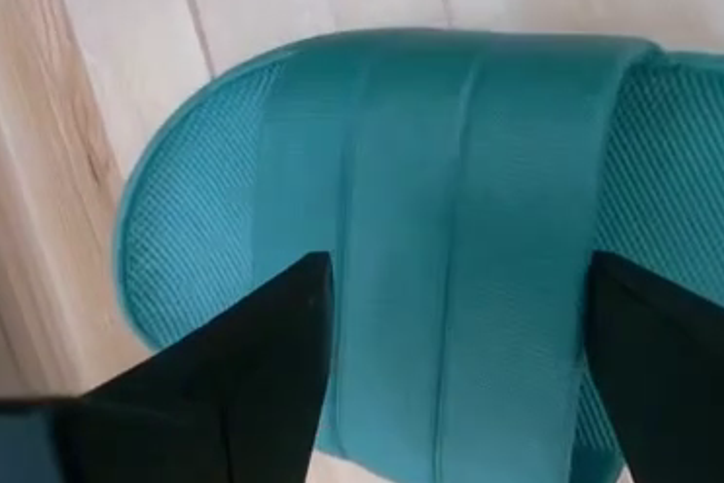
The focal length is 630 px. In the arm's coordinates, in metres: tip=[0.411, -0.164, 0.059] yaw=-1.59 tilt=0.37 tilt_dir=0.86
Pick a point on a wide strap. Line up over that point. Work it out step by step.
Wide strap: at (454, 203)
Going straight down, the gripper lands at: (462, 275)
Offset right in the image ≈ -0.002 m
Offset up in the image ≈ 0.013 m
Image right, in the arm's axes = (cos(yaw), sin(yaw)) = (cos(-1.59), sin(-1.59)) = (-0.019, -1.000)
Image up, in the arm's axes = (-sin(yaw), cos(yaw)) = (1.000, -0.019)
Move = offset right × image right + offset up × image up = -0.002 × (-0.019, -1.000) + 0.013 × (1.000, -0.019) = (0.013, 0.002) m
Goal = tip + move = (0.411, -0.164) + (0.013, 0.002) = (0.424, -0.162) m
Distance to move = √(0.013² + 0.002²) = 0.013 m
Lined up already (within 0.02 m)? 0.013 < 0.02, so yes
